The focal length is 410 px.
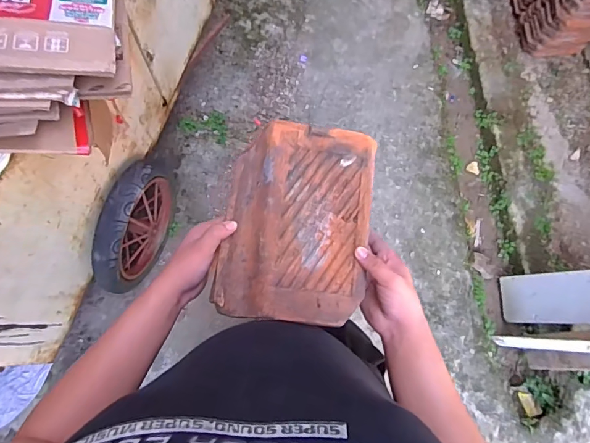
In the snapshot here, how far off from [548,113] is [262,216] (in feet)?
6.117

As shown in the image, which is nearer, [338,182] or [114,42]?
[338,182]

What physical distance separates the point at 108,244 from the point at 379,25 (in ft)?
5.338

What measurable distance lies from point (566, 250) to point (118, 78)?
1.837 meters

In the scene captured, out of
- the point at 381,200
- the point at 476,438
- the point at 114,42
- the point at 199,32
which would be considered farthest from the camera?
the point at 381,200

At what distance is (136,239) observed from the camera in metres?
1.447

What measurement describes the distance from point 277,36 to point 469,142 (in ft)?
3.447

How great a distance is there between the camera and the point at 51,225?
108.4cm

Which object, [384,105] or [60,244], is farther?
[384,105]

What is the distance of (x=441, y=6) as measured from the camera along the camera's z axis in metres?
2.149

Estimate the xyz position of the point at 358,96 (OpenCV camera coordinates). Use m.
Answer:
(0.294, -0.581, 1.927)

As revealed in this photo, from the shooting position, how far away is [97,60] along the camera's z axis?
2.573 ft

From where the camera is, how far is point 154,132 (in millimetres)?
1507

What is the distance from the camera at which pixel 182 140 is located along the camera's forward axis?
1.779 metres

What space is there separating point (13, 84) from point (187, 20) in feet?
2.892

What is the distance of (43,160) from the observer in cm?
99.2

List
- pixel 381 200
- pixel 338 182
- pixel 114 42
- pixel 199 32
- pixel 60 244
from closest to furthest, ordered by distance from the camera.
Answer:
pixel 338 182
pixel 114 42
pixel 60 244
pixel 199 32
pixel 381 200

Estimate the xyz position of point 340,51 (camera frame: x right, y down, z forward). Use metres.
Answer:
(0.217, -0.812, 1.985)

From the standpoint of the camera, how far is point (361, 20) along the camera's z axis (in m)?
2.045

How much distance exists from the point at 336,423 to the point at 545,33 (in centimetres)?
211.8

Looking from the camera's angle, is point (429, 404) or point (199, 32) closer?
point (429, 404)

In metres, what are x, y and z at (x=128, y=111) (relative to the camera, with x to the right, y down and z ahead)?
(-0.521, -0.343, 1.300)

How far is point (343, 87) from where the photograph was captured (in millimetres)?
1931
